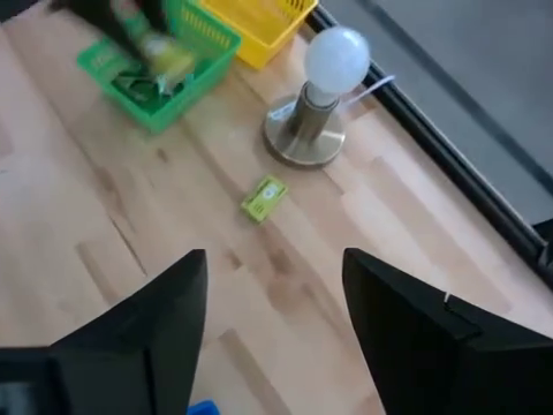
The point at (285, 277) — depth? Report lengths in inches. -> About 15.6 inches.
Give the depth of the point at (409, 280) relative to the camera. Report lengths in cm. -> Approximately 8.5 centimetres.
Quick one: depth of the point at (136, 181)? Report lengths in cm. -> Roughly 40.1 centimetres.
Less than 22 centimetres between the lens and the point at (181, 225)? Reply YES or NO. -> NO
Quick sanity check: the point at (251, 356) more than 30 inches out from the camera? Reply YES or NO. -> NO
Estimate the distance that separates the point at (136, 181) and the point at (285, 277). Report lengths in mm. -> I'd say 192 millimetres.
